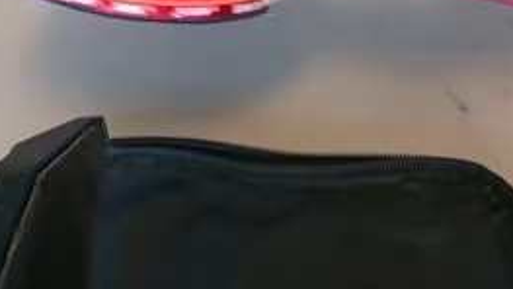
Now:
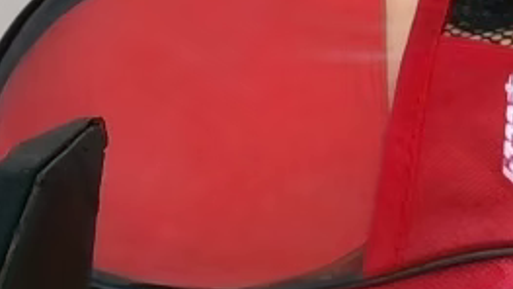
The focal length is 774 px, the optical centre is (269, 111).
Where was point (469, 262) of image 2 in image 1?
out of view
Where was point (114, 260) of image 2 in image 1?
out of view
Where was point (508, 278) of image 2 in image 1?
out of view
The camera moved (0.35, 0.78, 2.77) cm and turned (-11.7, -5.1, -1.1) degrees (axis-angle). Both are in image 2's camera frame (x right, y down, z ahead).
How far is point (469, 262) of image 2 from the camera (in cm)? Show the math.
In image 1: out of view, so can't triangulate
Depth by eye ~ 22.0 cm
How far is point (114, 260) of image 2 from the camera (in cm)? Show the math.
In image 1: out of view, so can't triangulate
Depth by eye ~ 24.4 cm
